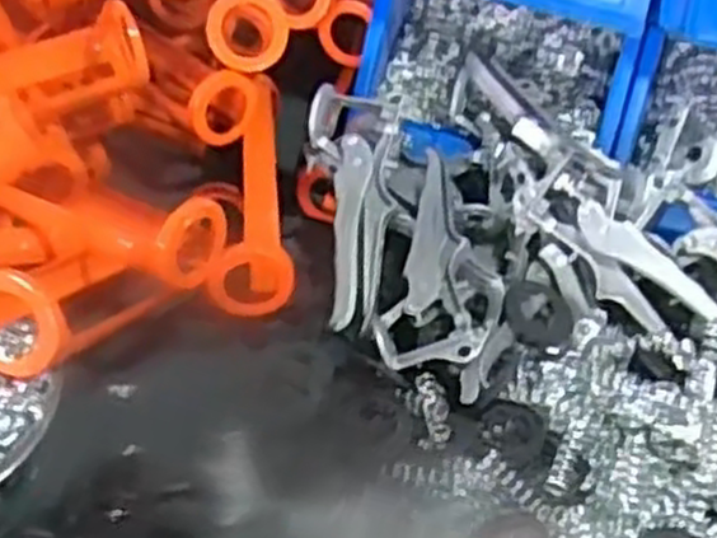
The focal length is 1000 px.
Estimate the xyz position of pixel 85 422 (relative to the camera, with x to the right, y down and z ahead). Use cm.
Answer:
(-16.0, 9.1, 58.3)

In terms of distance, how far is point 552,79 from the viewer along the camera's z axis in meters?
0.769

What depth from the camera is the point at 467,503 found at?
53.4 cm

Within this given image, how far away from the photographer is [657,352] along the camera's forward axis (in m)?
0.603

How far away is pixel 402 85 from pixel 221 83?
0.151 meters

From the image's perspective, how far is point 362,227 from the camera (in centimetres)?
66.6

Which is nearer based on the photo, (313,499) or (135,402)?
(313,499)

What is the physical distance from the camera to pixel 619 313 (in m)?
0.630

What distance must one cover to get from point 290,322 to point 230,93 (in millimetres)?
190

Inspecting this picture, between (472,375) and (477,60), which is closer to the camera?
(472,375)

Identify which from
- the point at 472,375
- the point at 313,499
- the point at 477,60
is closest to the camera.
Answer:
the point at 313,499

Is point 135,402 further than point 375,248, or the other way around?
point 375,248

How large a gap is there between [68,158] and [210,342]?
0.142 metres

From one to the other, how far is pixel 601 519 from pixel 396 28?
0.449m

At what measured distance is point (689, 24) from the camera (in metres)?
0.673

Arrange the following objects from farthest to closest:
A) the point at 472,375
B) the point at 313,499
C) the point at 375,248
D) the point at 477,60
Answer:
the point at 477,60 > the point at 375,248 > the point at 472,375 > the point at 313,499

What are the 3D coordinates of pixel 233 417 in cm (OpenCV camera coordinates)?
(-7.2, 8.7, 57.2)

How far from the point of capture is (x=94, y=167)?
73.4 centimetres

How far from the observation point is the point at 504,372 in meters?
0.586

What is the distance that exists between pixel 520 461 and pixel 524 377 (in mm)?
55

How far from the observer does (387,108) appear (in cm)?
70.4

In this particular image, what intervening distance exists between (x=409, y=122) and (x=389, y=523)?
1.074ft

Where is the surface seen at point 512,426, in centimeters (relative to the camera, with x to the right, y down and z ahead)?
(8.9, 9.2, 56.8)
